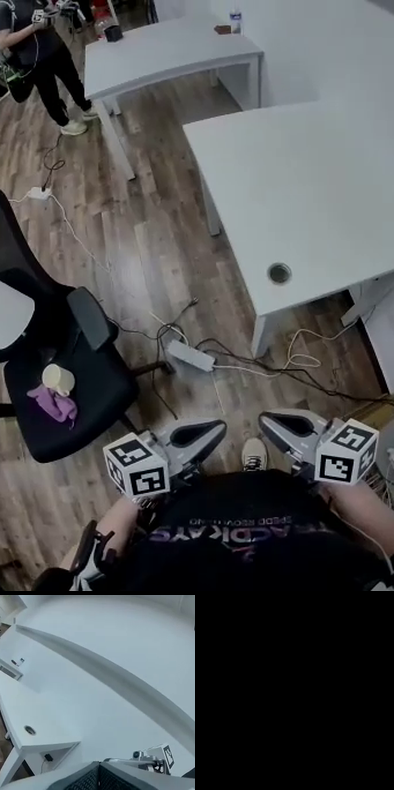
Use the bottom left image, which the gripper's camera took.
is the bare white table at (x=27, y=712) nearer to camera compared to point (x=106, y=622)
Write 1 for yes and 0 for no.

1

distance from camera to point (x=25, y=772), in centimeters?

71.5 centimeters

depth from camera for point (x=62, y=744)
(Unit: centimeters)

53.7 centimeters

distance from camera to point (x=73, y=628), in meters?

1.260 meters

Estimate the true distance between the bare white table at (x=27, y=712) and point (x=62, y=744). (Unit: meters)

0.293 meters

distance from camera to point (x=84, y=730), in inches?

32.5 inches

